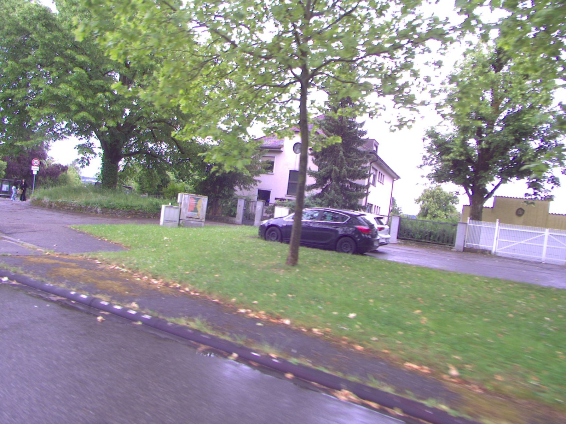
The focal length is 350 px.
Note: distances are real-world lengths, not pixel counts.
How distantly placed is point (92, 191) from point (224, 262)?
18042 millimetres

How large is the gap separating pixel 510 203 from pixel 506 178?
462cm

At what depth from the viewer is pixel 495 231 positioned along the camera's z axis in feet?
73.4

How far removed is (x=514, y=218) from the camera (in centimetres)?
2187

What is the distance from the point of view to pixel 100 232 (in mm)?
11427

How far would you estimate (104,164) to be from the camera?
2441cm

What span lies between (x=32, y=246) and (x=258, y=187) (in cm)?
2399

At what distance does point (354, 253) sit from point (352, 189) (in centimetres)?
1432

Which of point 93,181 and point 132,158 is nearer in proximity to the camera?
point 93,181

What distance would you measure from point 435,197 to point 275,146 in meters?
44.5

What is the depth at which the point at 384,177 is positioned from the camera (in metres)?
34.2

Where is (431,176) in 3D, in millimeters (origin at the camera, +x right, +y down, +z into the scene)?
(9091, -2059, 21308)

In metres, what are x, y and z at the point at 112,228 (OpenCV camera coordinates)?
(-6.02, 0.55, 12.40)

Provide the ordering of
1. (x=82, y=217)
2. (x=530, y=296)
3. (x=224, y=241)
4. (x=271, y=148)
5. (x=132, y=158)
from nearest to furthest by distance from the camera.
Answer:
(x=530, y=296) → (x=224, y=241) → (x=82, y=217) → (x=132, y=158) → (x=271, y=148)

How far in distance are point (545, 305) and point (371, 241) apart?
5007mm

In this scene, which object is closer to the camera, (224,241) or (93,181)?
(224,241)

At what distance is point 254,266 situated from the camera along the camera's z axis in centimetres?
763

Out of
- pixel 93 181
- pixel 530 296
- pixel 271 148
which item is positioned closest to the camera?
pixel 530 296

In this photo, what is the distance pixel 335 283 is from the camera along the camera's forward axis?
22.2 feet

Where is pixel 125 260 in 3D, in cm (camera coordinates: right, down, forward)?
(-337, 100, 749)

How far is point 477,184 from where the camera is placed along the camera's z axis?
19482 mm

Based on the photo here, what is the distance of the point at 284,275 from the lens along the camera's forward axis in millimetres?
7199

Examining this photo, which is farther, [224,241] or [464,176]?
[464,176]
